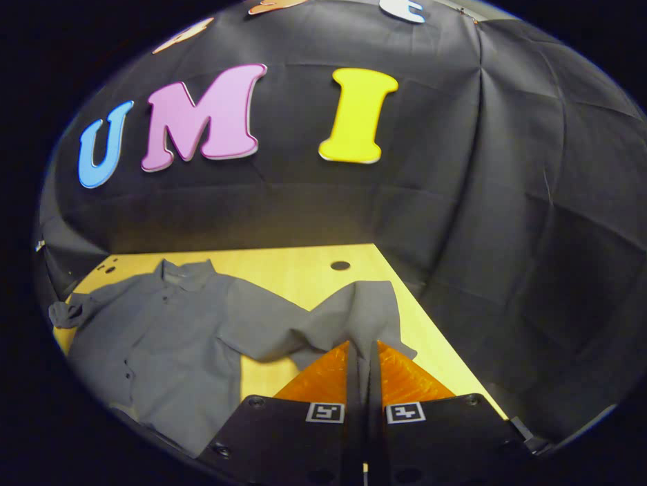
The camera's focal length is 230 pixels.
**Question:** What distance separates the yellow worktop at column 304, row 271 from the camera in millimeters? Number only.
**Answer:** 575

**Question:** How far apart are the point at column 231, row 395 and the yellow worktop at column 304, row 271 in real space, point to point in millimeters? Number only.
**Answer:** 396

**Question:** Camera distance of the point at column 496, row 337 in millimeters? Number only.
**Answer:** 456

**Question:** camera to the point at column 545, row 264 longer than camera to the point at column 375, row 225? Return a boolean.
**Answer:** false

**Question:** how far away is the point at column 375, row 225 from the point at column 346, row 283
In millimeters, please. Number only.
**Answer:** 263

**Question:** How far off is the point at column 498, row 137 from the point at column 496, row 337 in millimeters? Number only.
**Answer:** 681

